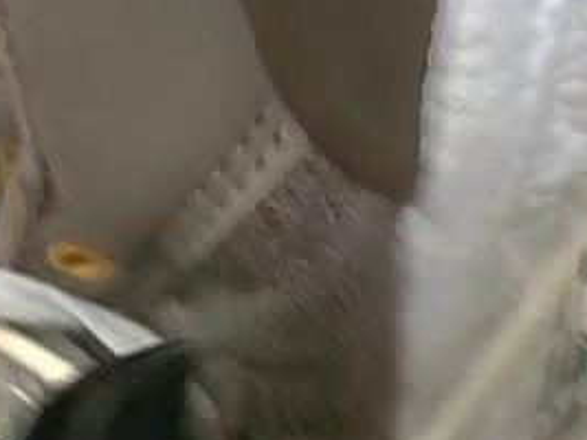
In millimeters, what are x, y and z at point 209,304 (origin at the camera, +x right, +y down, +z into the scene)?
(-10, 10, 102)

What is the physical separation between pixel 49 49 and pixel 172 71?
0.039 ft

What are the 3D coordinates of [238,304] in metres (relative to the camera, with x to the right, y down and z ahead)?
(-0.006, 0.010, 0.100)

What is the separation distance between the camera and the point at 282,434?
0.10 metres

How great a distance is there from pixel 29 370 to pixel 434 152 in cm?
5.9

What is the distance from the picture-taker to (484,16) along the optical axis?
8.9 cm

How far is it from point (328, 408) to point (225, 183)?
0.093 ft

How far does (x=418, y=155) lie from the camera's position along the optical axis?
0.09m

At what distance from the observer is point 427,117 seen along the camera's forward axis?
0.09 m

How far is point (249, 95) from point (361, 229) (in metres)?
0.02

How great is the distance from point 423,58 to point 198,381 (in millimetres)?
48

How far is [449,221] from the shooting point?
0.10 metres

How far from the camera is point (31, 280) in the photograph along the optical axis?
0.351ft

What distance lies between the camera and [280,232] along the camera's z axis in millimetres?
93

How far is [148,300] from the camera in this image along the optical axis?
10.5 cm

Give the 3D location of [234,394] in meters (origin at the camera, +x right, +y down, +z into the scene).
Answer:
(-0.007, 0.021, 0.105)

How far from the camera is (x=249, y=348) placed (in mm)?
102

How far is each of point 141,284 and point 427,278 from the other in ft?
0.11
